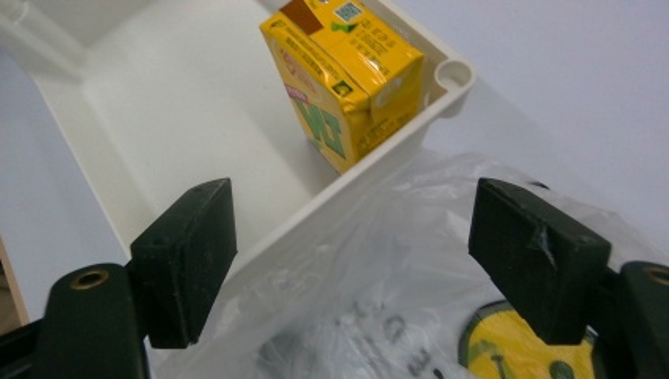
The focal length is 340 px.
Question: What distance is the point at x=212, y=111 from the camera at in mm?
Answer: 267 millimetres

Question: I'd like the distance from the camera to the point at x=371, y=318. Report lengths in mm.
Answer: 204 millimetres

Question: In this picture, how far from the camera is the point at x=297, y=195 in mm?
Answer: 234 millimetres

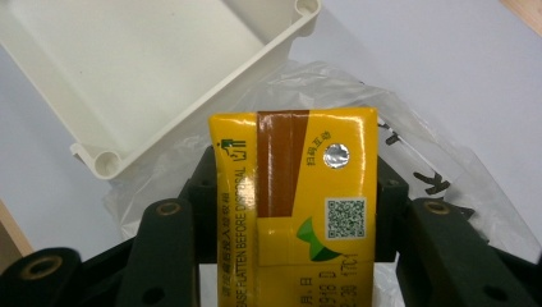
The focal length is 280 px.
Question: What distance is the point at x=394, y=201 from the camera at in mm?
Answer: 78 millimetres

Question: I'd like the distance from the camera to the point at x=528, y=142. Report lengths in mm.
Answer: 255 millimetres

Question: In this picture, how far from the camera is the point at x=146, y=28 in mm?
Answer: 277 millimetres

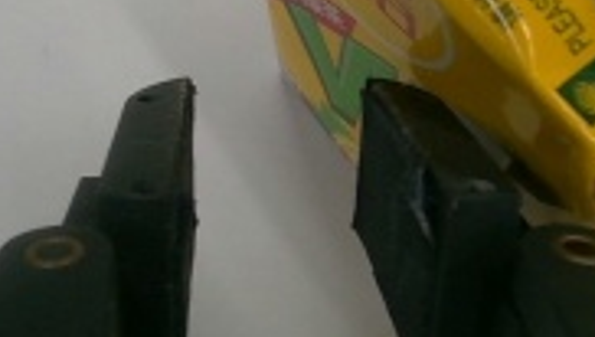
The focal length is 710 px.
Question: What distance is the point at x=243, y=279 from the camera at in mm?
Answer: 171 millimetres

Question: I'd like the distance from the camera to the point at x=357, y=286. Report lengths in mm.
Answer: 168 millimetres

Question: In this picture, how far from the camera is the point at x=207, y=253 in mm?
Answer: 172 millimetres

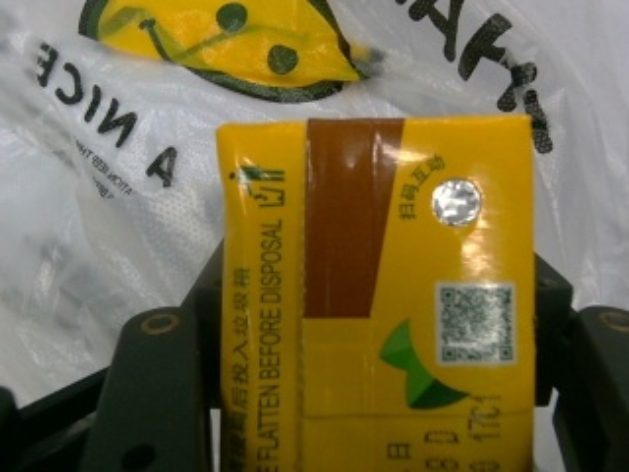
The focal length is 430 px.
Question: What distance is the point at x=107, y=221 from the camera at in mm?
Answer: 165 millimetres

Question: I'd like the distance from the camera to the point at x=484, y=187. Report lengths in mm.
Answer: 63 millimetres

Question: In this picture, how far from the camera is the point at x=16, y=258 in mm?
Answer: 165 millimetres

